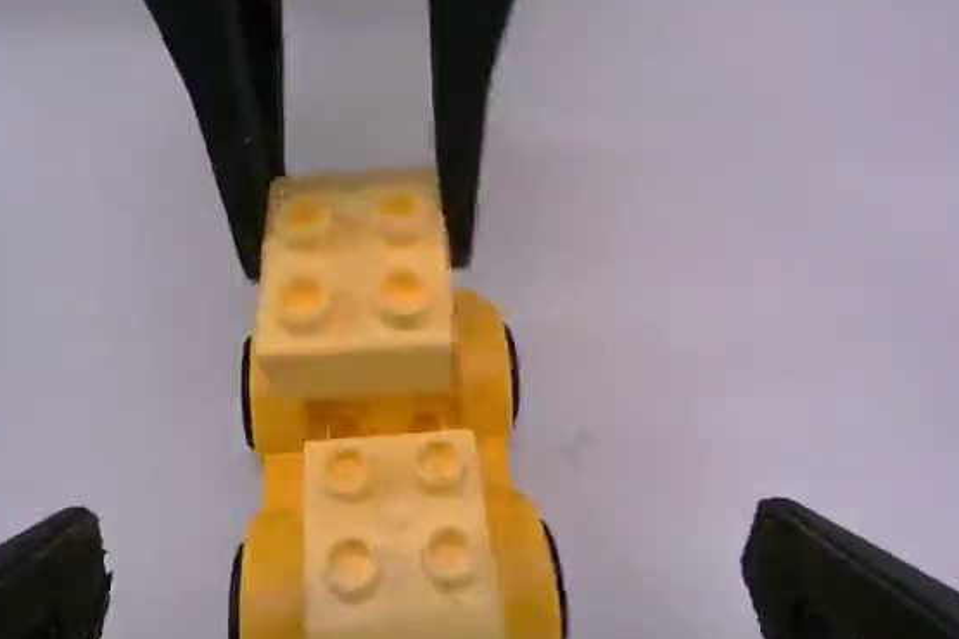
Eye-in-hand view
> need to line up on the yellow car seen at column 272, row 596, how much each way
Report lengths in cm.
left: 3 cm; down: 2 cm
> Estimate how far from the lens the yellow car seen at column 272, row 596 is. Report lengths in cm.
11 cm
